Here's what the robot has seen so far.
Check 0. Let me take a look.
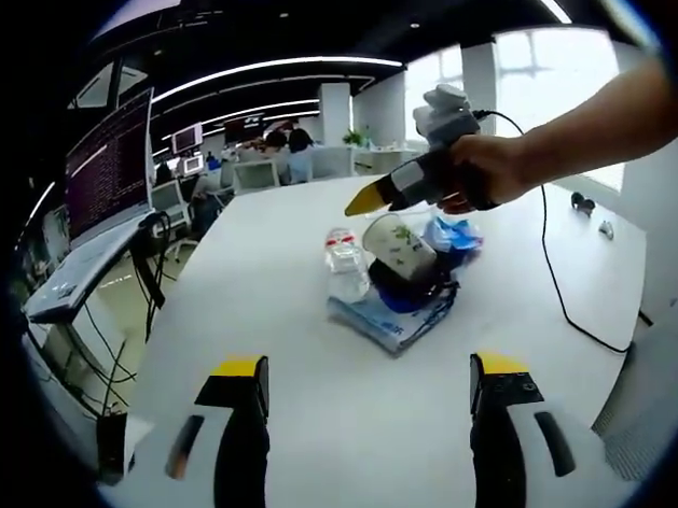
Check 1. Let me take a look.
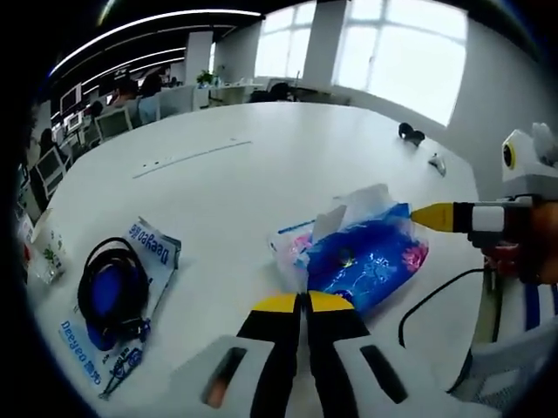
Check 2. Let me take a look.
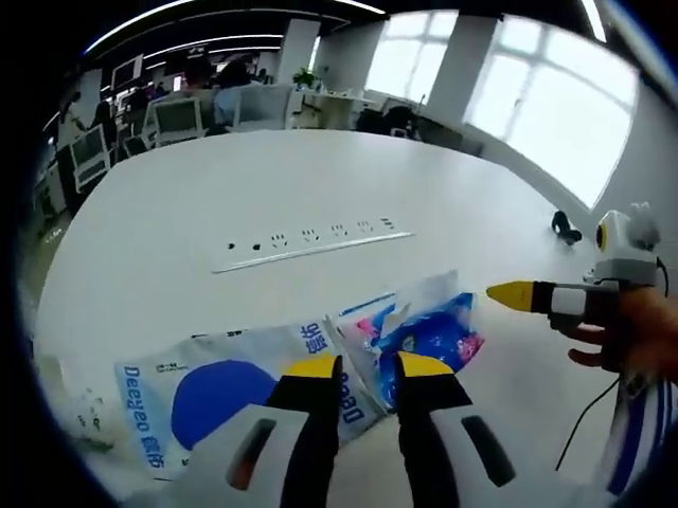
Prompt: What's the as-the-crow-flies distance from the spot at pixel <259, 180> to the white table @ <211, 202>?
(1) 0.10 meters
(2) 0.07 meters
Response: 1

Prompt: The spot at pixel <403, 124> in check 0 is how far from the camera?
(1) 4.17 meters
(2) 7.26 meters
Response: 1

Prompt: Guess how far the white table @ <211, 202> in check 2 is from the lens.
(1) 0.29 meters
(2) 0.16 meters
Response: 1

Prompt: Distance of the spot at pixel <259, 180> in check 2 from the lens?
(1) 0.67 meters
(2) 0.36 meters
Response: 2

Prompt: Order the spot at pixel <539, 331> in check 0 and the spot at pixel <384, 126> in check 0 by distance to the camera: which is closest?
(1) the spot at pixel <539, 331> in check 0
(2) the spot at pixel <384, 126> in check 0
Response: 1

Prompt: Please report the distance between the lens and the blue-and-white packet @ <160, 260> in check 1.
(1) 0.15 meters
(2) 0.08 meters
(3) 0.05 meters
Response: 1

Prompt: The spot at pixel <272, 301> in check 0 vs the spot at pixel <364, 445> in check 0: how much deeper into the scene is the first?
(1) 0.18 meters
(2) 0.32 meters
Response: 1

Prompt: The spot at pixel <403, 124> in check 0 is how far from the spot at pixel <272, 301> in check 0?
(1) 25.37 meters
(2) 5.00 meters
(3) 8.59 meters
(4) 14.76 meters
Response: 2

